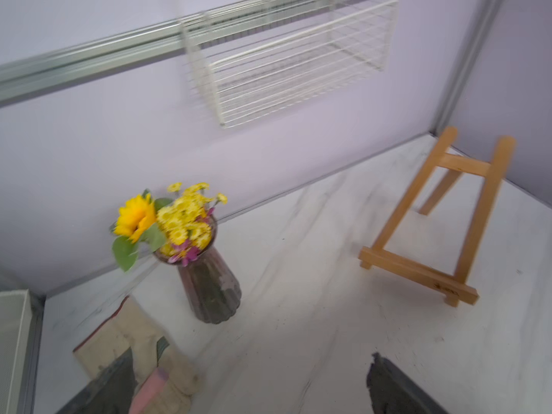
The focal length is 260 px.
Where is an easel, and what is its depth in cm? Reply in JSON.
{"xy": [441, 281], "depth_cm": 44.6}
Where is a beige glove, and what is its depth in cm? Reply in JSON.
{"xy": [127, 331], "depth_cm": 50.4}
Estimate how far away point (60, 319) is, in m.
0.552
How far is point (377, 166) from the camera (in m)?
0.730
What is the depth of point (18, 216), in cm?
48.5
